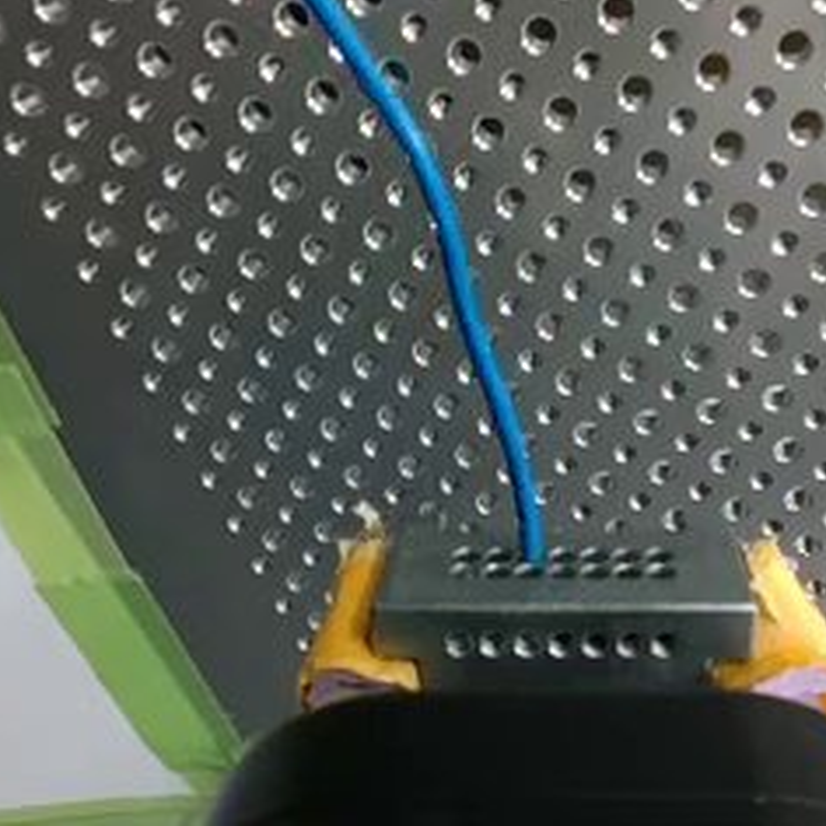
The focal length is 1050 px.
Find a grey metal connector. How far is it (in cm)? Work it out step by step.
Position in the image: (568, 635)
Edge pixels: (376, 609), (754, 609)
Size in pixels = 754 − 376 = 378 px
Real size ≈ 4.0 cm
Distance from the camera = focal length × real size ÷ size in pixels = 1050 × 4.0 ÷ 378 = 11.1 cm
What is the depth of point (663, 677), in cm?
11.3
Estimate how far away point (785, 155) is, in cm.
27.8
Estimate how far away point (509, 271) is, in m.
0.304
